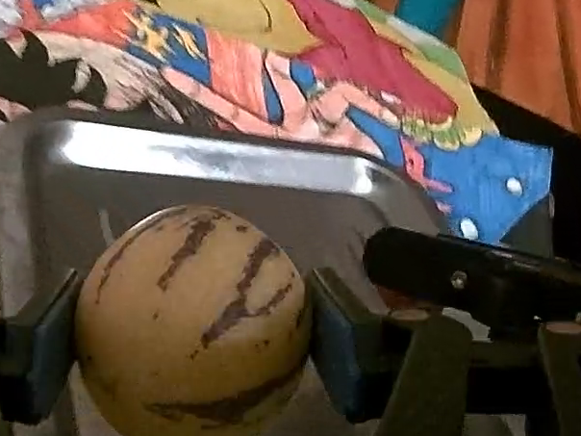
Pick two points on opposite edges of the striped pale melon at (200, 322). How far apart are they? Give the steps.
True size ~ 4.7 cm
Endpoints: (105, 418), (277, 246)
Size in pixels = sqrt((277 - 105)**2 + (418 - 246)**2) = 243 px
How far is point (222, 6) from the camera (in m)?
0.493
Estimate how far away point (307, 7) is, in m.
0.548
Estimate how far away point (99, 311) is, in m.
0.127
